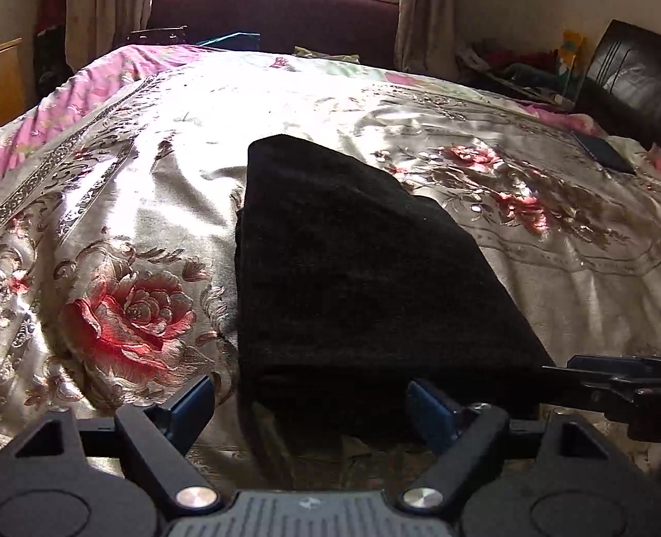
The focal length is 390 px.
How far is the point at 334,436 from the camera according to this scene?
0.220 meters

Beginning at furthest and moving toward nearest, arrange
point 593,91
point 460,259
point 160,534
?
point 593,91, point 460,259, point 160,534

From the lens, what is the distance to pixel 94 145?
0.442m

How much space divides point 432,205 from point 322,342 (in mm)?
231

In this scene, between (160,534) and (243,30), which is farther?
(243,30)

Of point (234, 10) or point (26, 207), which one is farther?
point (234, 10)

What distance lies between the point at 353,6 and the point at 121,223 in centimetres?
206.3

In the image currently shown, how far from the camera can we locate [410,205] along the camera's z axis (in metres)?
0.318

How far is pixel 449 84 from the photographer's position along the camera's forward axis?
1124 mm

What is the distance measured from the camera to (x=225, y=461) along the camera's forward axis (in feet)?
0.628

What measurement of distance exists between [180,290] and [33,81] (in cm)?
228.7

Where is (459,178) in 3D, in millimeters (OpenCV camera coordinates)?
(177, -125, 503)

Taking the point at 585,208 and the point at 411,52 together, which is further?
the point at 411,52

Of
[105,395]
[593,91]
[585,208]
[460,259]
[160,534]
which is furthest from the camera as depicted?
[593,91]

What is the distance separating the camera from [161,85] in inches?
27.69

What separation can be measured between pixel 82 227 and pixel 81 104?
523mm

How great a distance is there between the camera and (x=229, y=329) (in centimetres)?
24.4

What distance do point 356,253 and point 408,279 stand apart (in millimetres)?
37

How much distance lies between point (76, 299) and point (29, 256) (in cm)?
9.6

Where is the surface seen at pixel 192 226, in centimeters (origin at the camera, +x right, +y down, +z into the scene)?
(-11.7, -3.7, 31.6)

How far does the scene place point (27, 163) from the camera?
39.3 cm

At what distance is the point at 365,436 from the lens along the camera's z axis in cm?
22.0

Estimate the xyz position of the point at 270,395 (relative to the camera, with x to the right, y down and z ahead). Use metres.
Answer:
(-0.028, 0.061, 0.177)
